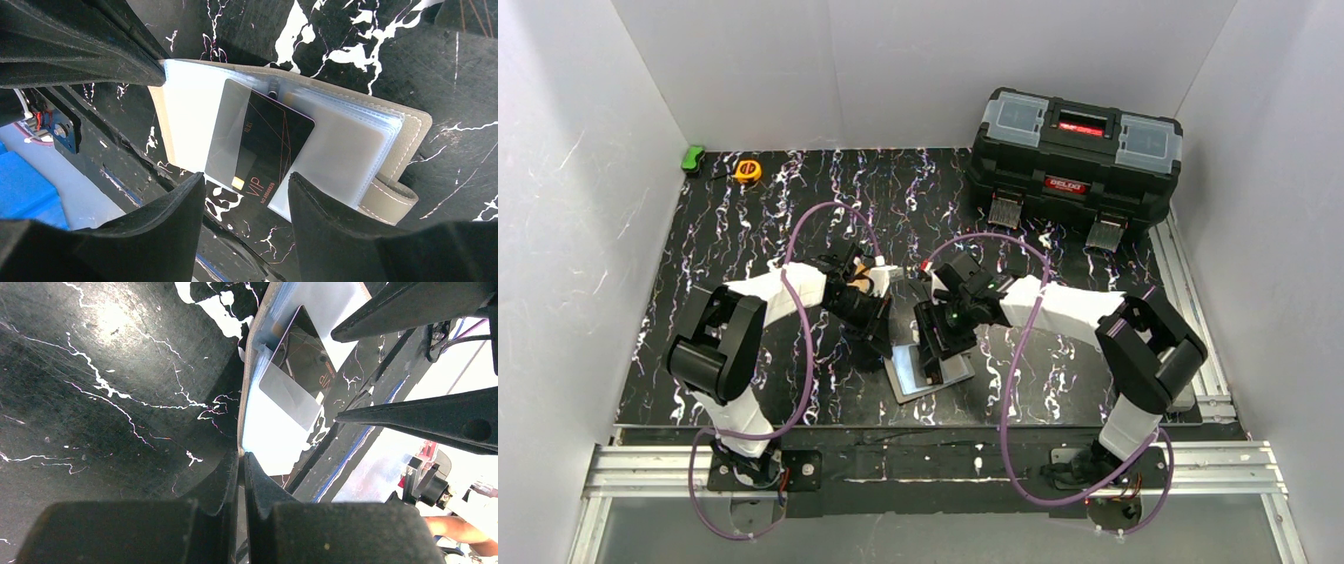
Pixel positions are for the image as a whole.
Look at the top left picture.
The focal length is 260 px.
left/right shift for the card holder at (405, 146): Right by 3 in.
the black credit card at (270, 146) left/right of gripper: Right.
